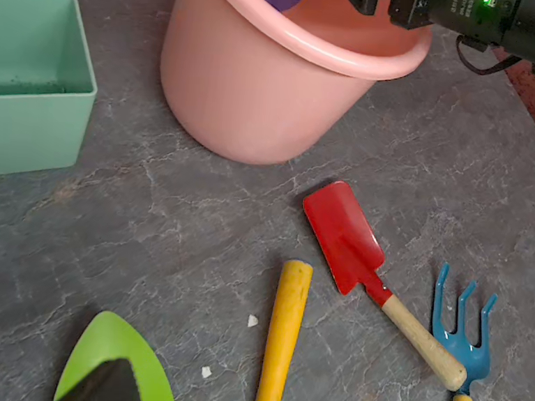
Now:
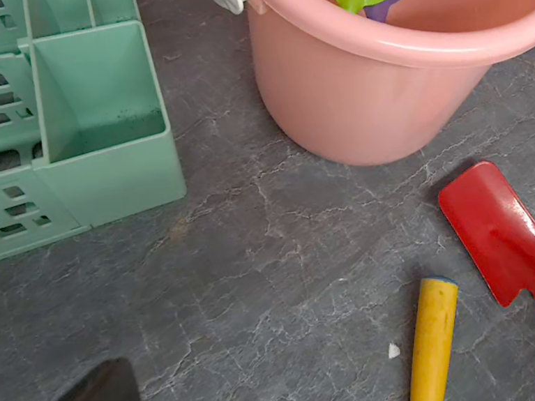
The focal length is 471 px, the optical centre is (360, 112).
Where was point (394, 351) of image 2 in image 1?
[253, 321]
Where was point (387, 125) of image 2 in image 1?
[278, 129]
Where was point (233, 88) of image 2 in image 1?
[131, 80]
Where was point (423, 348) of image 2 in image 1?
[280, 314]
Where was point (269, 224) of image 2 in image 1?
[153, 203]
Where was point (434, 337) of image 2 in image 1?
[291, 306]
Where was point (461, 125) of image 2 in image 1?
[324, 152]
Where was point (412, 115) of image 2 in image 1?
[300, 124]
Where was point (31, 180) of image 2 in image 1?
out of view
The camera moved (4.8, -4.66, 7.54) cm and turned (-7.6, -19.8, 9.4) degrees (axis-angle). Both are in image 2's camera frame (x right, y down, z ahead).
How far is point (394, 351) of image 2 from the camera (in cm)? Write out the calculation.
In image 1: (253, 321)
Lens distortion: small, but non-square pixels can throw off triangulation
Depth ≈ 31.9 cm
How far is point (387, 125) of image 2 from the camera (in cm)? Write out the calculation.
In image 1: (278, 129)
Lens distortion: small
Corrected for the turn = (278, 129) rotated by (7.6, 19.8, -9.4) degrees = (441, 66)
Shift in y = 66 - 125 = -59 px
Pixels from centre = 66 - 112 = -46 px
Depth = (focal length · move down - pixels from centre · move ahead) / shift = (471 · (-4.66) - (-46) · 7.54) / (-59) = (-2194.86 - (-346.84)) / (-59) = -1848.02 / (-59) = 31.3 cm
